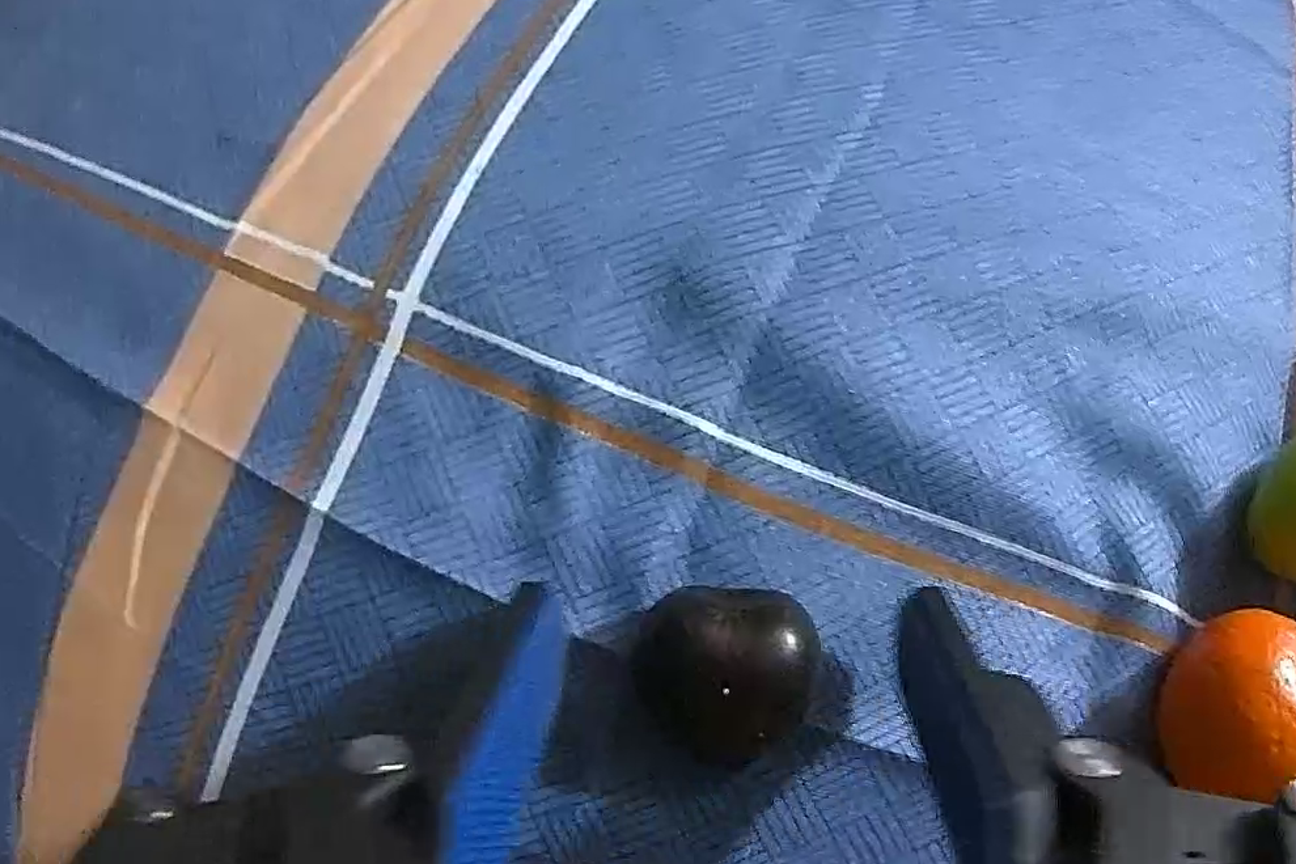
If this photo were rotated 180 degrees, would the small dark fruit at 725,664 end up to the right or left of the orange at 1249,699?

right

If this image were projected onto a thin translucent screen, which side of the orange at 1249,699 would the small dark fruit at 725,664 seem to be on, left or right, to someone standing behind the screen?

right

